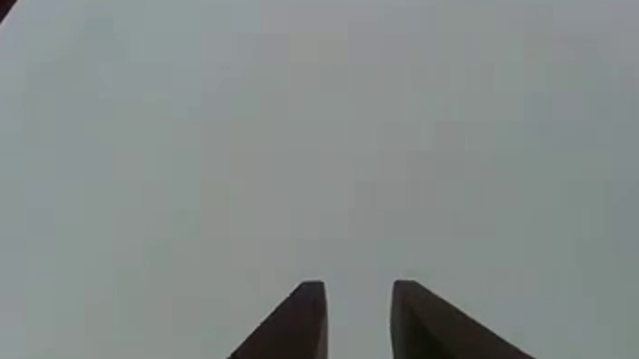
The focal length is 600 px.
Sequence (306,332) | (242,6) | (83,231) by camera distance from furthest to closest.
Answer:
1. (242,6)
2. (83,231)
3. (306,332)

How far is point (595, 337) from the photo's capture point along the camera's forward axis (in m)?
0.297

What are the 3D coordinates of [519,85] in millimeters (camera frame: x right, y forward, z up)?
(118, 353, 55)

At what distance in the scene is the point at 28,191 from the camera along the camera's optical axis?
276 mm

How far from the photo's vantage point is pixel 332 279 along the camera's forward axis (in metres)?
0.285

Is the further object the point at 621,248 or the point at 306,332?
the point at 621,248

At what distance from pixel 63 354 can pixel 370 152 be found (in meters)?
0.178

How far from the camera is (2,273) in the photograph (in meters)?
0.260

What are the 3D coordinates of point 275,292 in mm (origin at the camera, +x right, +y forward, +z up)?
(-21, 278, -54)

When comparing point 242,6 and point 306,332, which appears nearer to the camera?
point 306,332

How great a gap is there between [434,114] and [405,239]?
7.7 cm

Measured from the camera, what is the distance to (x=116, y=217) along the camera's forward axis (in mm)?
279

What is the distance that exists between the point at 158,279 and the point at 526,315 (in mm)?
183

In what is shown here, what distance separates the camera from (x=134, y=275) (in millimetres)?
269

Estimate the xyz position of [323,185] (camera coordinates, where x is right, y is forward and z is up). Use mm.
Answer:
(2, 304, -4)

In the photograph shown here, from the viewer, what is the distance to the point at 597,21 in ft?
1.260

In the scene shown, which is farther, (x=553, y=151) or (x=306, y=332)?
(x=553, y=151)

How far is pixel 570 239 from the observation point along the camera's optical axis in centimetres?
31.8

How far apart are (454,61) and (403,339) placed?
28.4 centimetres

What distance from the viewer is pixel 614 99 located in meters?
0.361

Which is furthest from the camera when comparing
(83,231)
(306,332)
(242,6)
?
(242,6)

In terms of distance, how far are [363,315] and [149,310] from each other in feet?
0.328

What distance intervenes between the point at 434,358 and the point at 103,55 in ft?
0.922
